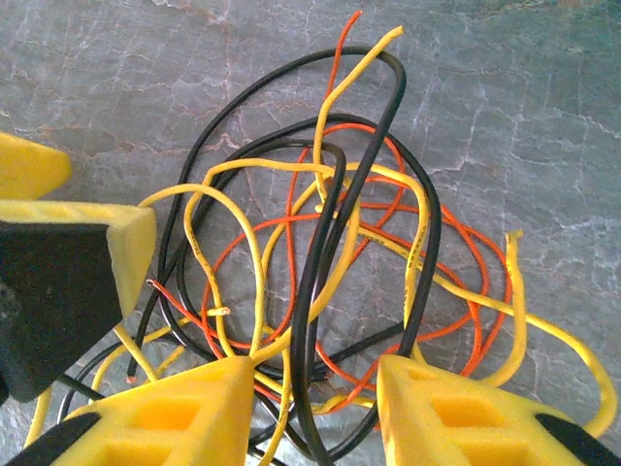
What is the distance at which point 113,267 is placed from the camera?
119mm

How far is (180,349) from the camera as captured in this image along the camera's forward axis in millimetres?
165

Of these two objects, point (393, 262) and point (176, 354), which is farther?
point (176, 354)

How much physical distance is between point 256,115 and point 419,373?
0.443 ft

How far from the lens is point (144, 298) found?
0.177m

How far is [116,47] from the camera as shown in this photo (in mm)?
212

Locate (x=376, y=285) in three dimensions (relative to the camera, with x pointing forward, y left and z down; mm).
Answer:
(143, -24, 21)

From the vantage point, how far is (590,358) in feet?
0.362

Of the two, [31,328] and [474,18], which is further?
[474,18]

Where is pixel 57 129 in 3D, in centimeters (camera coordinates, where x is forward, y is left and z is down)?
(21.6, 14.8, -5.8)

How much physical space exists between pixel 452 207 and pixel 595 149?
0.164ft

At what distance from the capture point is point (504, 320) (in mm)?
128

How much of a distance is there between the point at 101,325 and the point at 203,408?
0.251 feet

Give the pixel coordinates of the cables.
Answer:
(325,209)

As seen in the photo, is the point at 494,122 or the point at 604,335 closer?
the point at 604,335

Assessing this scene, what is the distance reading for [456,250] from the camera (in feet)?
0.447

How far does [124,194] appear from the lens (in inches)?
7.54
